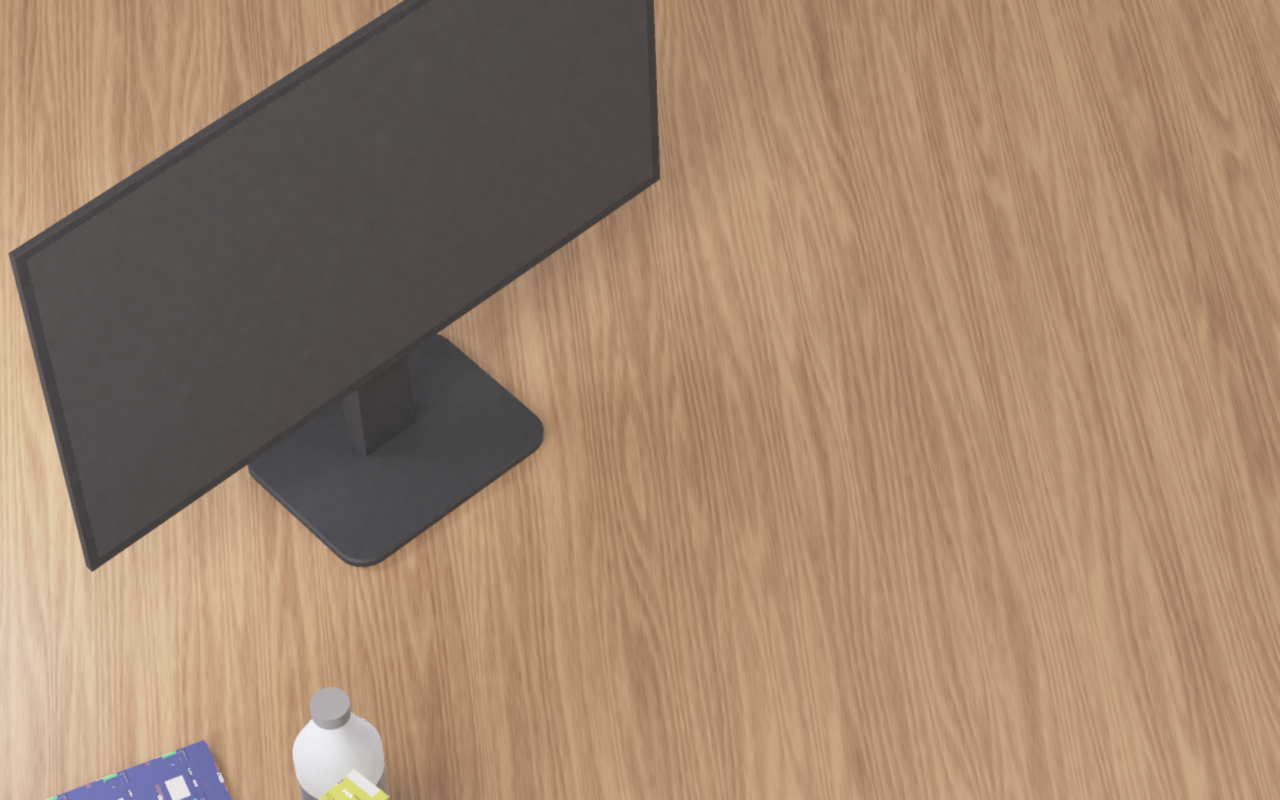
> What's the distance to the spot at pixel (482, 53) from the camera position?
2.86 metres
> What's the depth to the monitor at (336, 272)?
2.89 metres
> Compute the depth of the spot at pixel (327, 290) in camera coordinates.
2.90 metres
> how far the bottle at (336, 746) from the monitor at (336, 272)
0.40 metres
